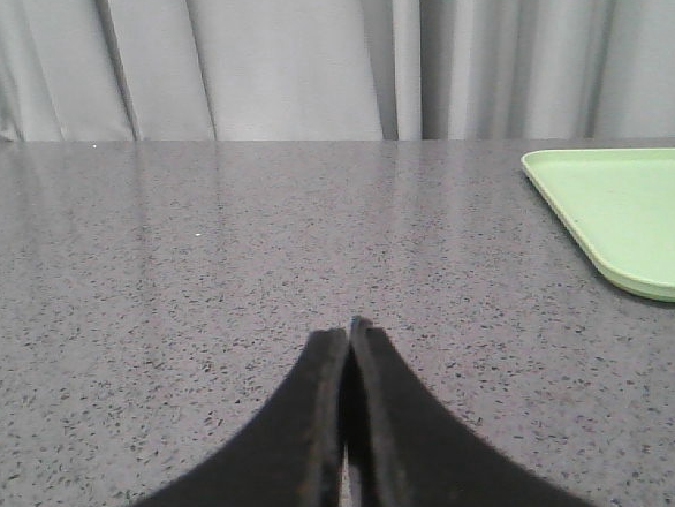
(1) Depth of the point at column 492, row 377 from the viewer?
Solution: It's about 0.247 m away.
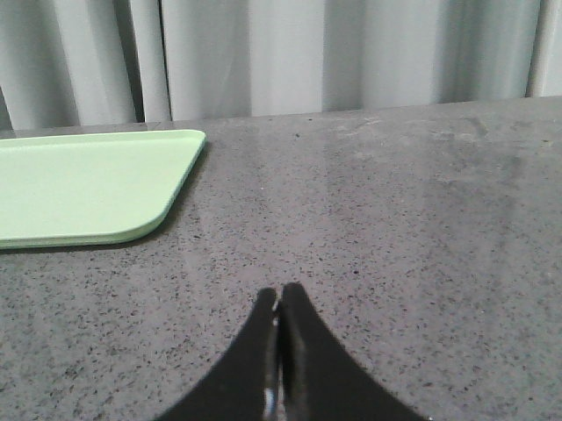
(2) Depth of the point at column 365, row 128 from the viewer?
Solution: It's about 0.553 m away.
